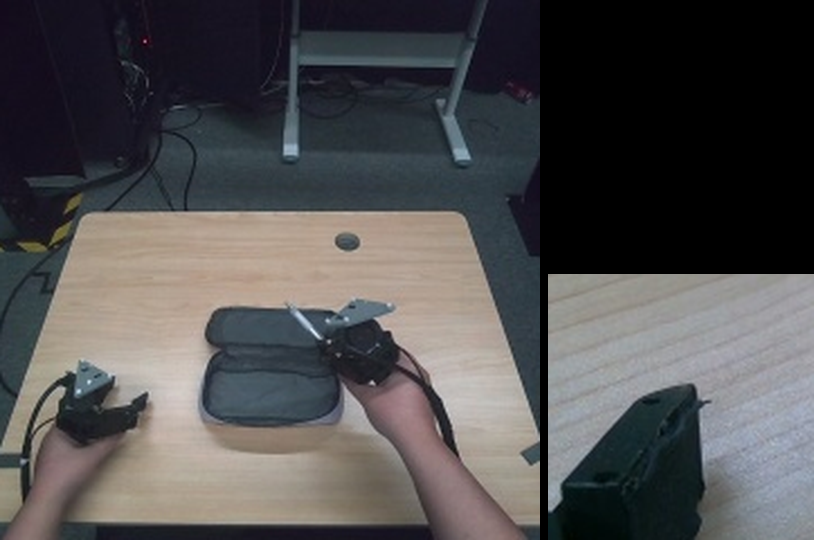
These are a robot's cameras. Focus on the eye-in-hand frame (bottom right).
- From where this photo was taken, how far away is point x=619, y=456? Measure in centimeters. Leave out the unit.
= 7.4
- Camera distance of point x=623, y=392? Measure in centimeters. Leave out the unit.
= 12.5
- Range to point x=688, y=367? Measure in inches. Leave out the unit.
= 4.9
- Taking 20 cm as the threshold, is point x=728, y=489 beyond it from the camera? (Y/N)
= N.
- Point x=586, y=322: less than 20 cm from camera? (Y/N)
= Y.
